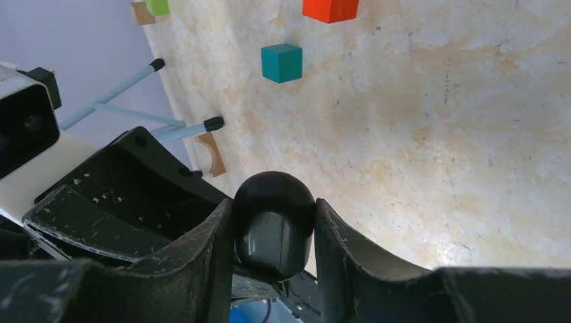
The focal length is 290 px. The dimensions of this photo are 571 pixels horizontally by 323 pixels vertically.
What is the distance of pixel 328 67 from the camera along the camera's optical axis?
0.734ft

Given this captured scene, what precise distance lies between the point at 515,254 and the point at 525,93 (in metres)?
0.090

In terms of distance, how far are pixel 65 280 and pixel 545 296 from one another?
5.3cm

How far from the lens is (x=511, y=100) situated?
0.137 metres

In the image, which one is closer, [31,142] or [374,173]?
[31,142]

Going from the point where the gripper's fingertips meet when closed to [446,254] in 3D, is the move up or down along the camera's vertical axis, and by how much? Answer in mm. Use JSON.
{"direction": "down", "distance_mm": 42}

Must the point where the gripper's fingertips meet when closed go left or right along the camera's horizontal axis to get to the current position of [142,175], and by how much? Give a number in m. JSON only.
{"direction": "left", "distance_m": 0.082}

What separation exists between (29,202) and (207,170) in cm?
45.7

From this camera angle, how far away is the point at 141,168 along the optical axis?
0.561ft

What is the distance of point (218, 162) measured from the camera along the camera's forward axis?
504 mm

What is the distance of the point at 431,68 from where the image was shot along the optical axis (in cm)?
16.1

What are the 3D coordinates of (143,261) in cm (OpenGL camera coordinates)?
(-3.6, -2.5, -7.3)

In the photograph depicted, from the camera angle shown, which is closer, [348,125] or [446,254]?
[446,254]

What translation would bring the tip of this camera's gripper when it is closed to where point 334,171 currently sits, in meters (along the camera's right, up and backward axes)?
(0.049, 0.013, -0.117)

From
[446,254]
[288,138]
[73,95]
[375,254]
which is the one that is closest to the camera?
[375,254]

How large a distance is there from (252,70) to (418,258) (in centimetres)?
23.9

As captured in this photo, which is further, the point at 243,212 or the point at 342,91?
the point at 342,91

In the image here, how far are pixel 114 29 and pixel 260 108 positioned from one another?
17.68 inches

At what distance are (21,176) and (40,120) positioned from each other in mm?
31

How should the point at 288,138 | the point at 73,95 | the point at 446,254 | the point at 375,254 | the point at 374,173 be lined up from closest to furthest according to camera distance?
the point at 375,254 → the point at 446,254 → the point at 374,173 → the point at 288,138 → the point at 73,95

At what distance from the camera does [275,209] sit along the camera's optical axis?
12.5 cm

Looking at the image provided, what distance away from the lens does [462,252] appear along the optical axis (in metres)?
0.189

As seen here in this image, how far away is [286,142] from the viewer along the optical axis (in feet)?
1.031

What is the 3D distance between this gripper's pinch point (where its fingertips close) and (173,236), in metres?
0.079

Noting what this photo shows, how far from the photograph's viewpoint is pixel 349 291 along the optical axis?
0.203 feet

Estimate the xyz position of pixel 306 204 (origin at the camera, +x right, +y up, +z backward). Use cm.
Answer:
(0.9, -1.9, -13.1)

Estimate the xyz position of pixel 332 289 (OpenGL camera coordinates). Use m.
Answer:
(0.013, -0.036, -0.082)
